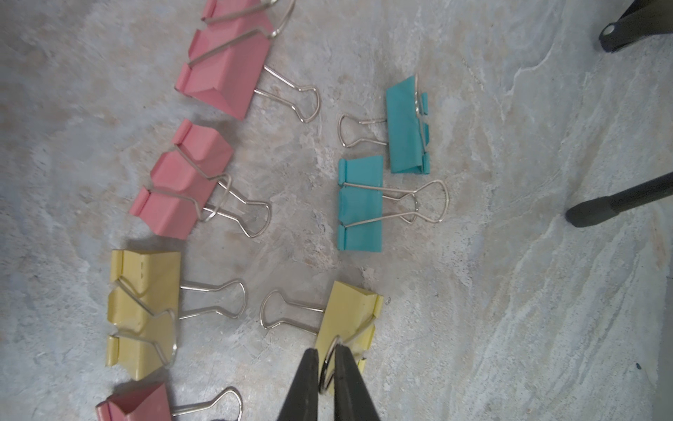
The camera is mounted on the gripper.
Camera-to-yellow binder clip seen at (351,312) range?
Somewhere near 12.8 centimetres.

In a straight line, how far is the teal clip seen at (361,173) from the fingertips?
The gap is 9.0 centimetres.

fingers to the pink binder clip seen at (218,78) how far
About 12.3 centimetres straight-line.

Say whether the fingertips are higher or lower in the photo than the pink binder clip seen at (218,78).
In the photo, the fingertips appear lower than the pink binder clip seen at (218,78).

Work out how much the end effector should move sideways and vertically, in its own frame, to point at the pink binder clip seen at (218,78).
The alignment correction needed for the pink binder clip seen at (218,78) in the gripper's frame is 5.0 centimetres left and 9.5 centimetres up.

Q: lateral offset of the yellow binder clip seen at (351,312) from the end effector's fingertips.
For the yellow binder clip seen at (351,312): 1.3 centimetres right.

